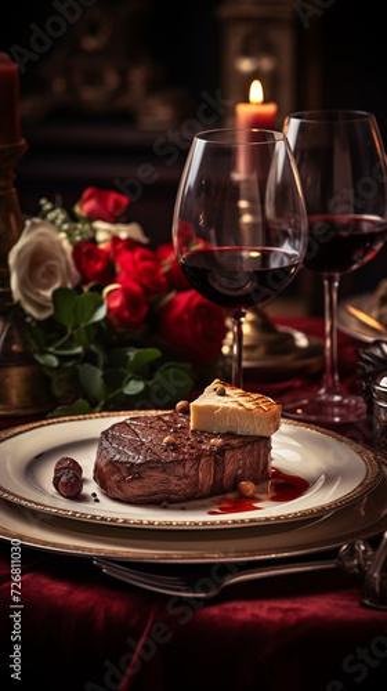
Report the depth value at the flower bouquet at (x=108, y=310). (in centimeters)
140 centimeters

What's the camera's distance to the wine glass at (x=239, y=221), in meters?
1.24 meters

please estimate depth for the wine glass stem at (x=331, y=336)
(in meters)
1.43 meters

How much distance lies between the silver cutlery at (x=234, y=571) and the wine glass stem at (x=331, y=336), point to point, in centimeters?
41 centimeters

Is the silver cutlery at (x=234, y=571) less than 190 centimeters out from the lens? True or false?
true

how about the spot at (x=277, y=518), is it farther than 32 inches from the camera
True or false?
true

